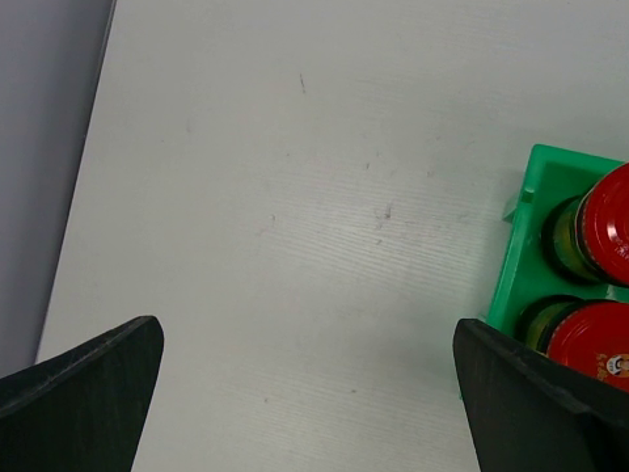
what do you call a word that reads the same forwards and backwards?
a palindrome

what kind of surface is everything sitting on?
a scuffed whitish tabletop

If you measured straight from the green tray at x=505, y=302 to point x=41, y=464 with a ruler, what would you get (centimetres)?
approx. 28.5cm

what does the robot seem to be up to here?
it looks like the open gripper may be about to handle the jars, but it isn't holding anything yet.

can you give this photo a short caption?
open gripper near red-lidded jars

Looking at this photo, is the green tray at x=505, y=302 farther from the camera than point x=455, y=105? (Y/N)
N

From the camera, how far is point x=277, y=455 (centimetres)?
approx. 41.9cm

